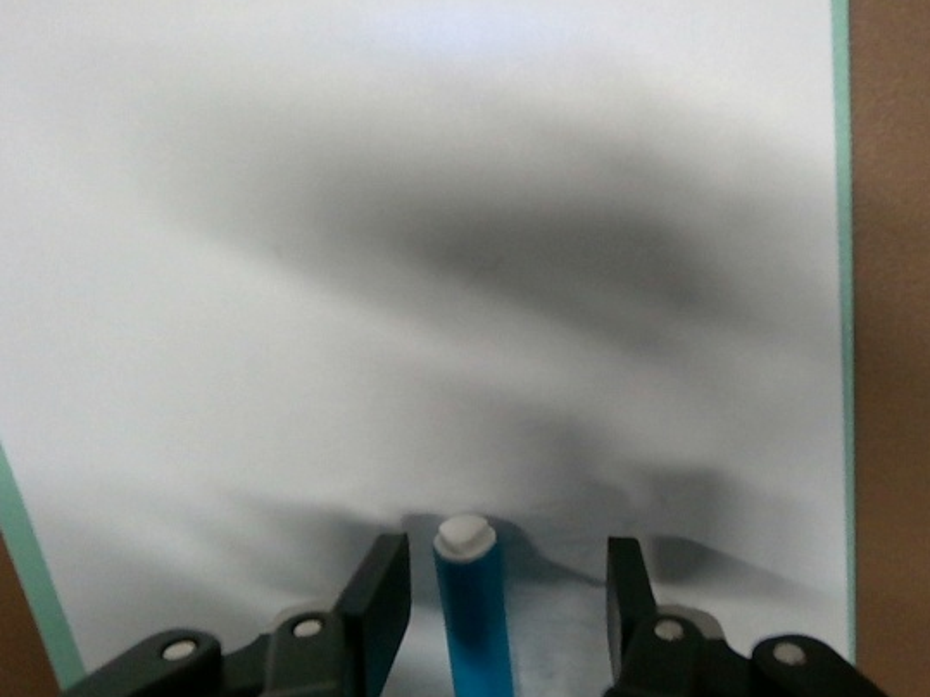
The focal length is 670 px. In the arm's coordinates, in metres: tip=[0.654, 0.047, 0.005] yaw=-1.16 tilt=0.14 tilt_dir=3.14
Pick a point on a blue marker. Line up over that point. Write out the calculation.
Blue marker: pixel (475, 639)
Where the gripper would land: (514, 566)
Error right in the picture ≈ -0.010 m
Error up in the picture ≈ -0.014 m
Picture right, in the arm's axes = (cos(yaw), sin(yaw)) = (cos(-1.16), sin(-1.16)) = (0.399, -0.917)
Picture up, in the arm's axes = (-sin(yaw), cos(yaw)) = (0.917, 0.399)
Move = error right × picture right + error up × picture up = -0.010 × (0.399, -0.917) + (-0.014) × (0.917, 0.399) = (-0.017, 0.004) m
Goal = tip + move = (0.654, 0.047) + (-0.017, 0.004) = (0.637, 0.051) m
Distance to move = √((-0.017)² + 0.004²) = 0.017 m
Already lined up (within 0.02 m)? 0.017 < 0.02, so yes
